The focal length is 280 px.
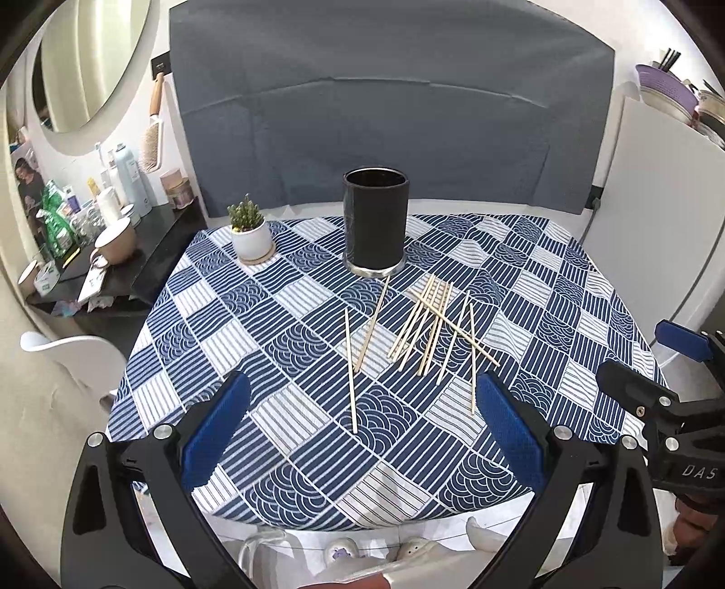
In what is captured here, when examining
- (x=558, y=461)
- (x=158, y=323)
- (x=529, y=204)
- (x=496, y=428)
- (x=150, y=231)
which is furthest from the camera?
(x=529, y=204)

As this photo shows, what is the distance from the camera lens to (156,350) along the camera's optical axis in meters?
0.362

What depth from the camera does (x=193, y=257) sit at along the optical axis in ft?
1.760

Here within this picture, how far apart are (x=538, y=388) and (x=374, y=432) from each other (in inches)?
9.23

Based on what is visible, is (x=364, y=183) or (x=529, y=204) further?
(x=529, y=204)

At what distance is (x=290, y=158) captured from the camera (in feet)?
1.907

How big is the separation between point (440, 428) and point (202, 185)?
28.97 inches

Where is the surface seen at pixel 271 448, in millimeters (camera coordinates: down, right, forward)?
(176, -103, 274)

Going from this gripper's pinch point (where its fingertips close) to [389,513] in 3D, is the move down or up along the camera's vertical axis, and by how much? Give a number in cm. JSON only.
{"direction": "down", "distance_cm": 19.0}

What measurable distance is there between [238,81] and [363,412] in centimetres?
67.0

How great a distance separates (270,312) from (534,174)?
2.457 feet

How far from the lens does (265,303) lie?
0.437 meters

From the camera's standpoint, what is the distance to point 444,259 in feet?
1.695

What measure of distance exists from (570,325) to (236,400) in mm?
514

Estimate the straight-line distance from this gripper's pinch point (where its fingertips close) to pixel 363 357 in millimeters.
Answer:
238

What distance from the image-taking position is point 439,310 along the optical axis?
0.419m

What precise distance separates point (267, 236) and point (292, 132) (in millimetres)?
256

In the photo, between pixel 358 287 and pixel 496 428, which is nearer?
pixel 496 428

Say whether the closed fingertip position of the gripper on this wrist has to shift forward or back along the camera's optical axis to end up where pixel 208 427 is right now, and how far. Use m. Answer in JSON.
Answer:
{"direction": "back", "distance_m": 0.059}

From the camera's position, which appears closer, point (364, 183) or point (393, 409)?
point (393, 409)

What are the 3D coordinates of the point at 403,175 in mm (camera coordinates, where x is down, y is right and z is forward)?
(-194, 69, 420)

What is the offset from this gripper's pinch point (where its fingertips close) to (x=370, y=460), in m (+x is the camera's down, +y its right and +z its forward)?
(0.146, 0.011, 0.136)

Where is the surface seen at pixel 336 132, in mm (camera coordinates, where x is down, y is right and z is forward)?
(-362, -53, 544)

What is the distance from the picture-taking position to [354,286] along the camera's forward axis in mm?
465

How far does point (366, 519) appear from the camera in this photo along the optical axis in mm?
217

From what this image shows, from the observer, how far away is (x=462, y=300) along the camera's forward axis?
1.443 feet

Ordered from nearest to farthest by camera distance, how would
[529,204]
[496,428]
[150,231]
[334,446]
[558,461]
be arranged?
[558,461], [496,428], [334,446], [150,231], [529,204]
